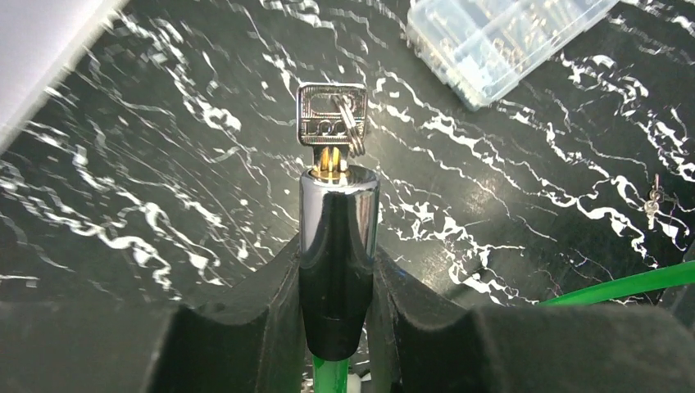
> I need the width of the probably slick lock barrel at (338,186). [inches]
0.8 in.
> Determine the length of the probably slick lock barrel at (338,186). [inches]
3.1 in.
